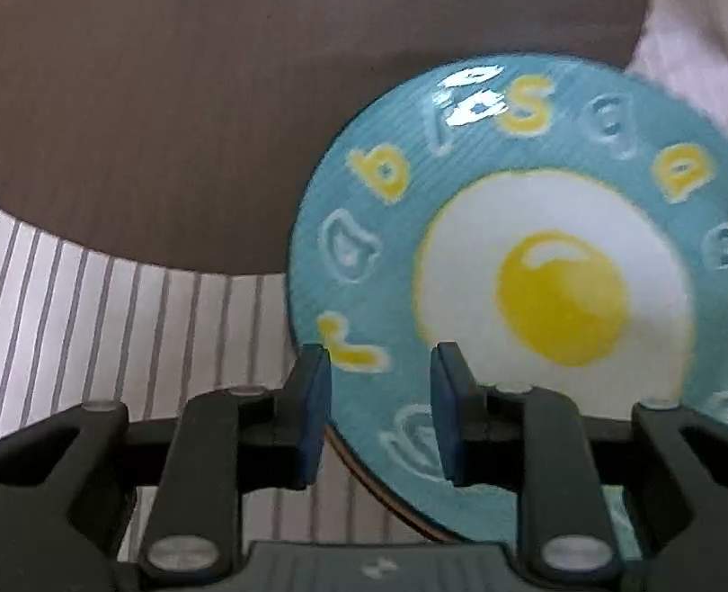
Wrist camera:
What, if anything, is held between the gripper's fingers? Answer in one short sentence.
The gripper does not appear to be holding anything, though its fingers are open over the edge of a plate.

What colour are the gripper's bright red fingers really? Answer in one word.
Black

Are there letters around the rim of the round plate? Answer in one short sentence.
Yes, there are letters around its rim.

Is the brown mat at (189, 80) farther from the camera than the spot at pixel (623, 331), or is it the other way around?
the brown mat at (189, 80)

